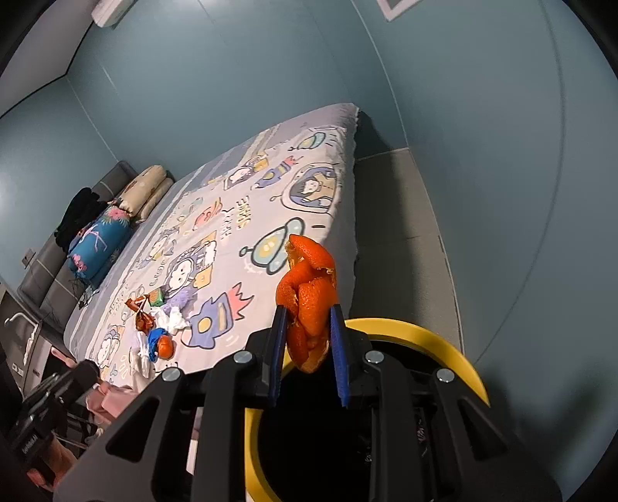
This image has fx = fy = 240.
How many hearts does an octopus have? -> An octopus has three hearts.
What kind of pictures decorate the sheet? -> The sheet is printed with cartoon space pictures, such as spaceships and flying saucers.
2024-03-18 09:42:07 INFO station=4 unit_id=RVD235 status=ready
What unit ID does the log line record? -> The unit ID is RVD235.
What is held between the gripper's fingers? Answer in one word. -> Peel
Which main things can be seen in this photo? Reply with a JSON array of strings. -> ["bed", "patterned bed sheet", "pillows", "orange peel", "black bin with yellow rim", "gripper", "blue-grey wall", "floor"]
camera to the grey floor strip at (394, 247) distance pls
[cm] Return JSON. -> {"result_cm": 98.9}
